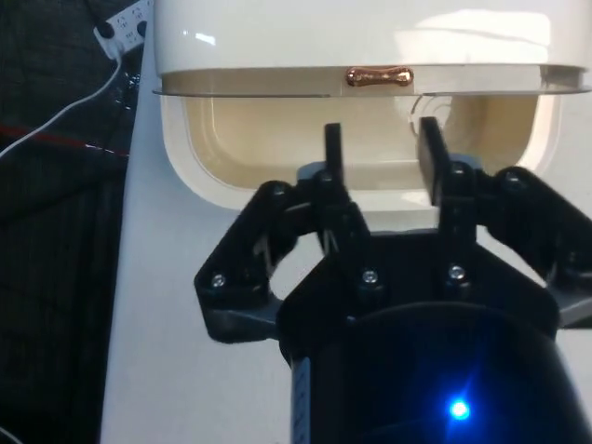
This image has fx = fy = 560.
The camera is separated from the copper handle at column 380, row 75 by 36.5 cm.
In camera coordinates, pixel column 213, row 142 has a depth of 63.8 cm.
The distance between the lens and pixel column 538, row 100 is 49.3 cm.
